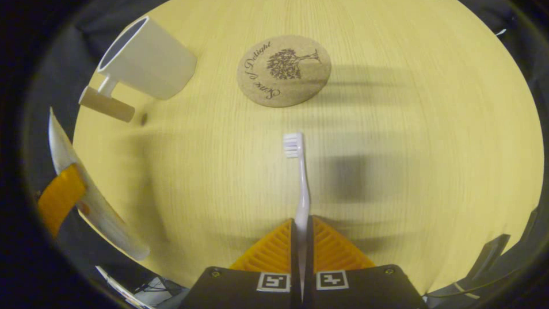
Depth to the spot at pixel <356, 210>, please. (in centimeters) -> Roughly 13.9 centimeters
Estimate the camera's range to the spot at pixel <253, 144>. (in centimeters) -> Roughly 16.7 centimeters
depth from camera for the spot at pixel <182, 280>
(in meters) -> Roughly 0.174 meters
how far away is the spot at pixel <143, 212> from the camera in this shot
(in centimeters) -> Roughly 19.8 centimeters
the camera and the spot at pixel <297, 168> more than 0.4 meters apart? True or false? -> False
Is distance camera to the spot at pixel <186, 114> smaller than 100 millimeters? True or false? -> False
